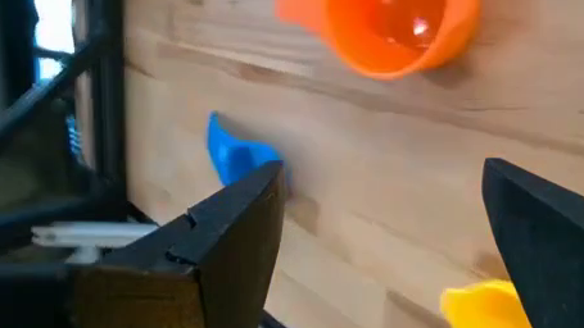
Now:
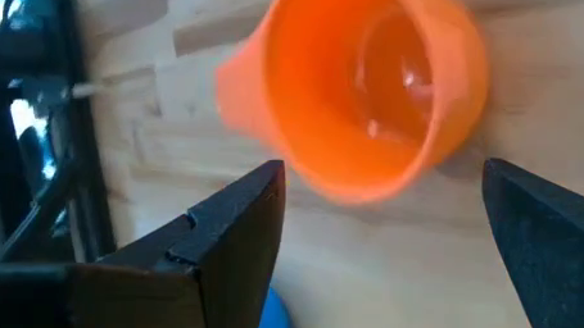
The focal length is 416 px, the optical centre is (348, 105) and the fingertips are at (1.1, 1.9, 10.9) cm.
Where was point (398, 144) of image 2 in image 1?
[404, 52]
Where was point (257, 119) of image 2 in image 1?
[313, 15]
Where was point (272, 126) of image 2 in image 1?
[327, 21]
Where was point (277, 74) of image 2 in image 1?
out of view
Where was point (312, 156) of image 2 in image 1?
[351, 46]
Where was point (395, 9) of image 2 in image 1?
out of view
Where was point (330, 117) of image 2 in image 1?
[364, 24]
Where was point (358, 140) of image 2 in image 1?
[378, 44]
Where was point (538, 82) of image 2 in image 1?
[507, 28]
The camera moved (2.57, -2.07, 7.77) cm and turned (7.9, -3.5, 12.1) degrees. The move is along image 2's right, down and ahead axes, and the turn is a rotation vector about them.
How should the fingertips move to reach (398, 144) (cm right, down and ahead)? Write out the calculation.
Same point in image 1: (404, 52)
Lens distortion: small
Corrected for the turn = (404, 52) rotated by (-7.9, 3.5, -12.1) degrees = (423, 96)
Disparity in y = 96 − 144 = -48 px
Pixels from centre = 96 − 105 = -9 px
Depth = (focal length × move down − pixels from centre × move ahead) ÷ disparity = (416 × (-2.07) − (-9) × 7.77) ÷ (-48) = (-861.12 − (-69.93)) ÷ (-48) = -791.19 ÷ (-48) = 16.5 cm
Right of the camera = (x − centre x) × depth ÷ focal length = (398 − 348) × 16.5 ÷ 416 = 2.0 cm
Down from the camera = (y − centre y) × depth ÷ focal length = (144 − 105) × 16.5 ÷ 416 = 1.5 cm
From the fingertips = (right, down, depth) − fingertips = (2.0, 1.5, 16.5) − (1.1, 1.9, 10.9) = (0.9, -0.4, 5.6) cm
Between the fingers? no
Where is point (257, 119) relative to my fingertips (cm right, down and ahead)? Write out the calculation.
Same point in image 1: (313, 15)
Lens distortion: small
Corrected for the turn = (313, 15) rotated by (-7.9, 3.5, -12.1) degrees = (327, 80)
Disparity in x = 327 − 257 = 70 px
Pixels from centre = 327 − 348 = -21 px
Depth = (focal length × move right − pixels from centre × move ahead) ÷ disparity = (416 × 2.57 − (-21) × 7.77) ÷ 70 = (1069.12 − (-163.17)) ÷ 70 = 1232.29 ÷ 70 = 17.6 cm
Right of the camera = (x − centre x) × depth ÷ focal length = (257 − 348) × 17.6 ÷ 416 = -3.9 cm
Down from the camera = (y − centre y) × depth ÷ focal length = (119 − 105) × 17.6 ÷ 416 = 0.6 cm
From the fingertips = (right, down, depth) − fingertips = (-3.9, 0.6, 17.6) − (1.1, 1.9, 10.9) = (-5.0, -1.3, 6.7) cm
Between the fingers? no
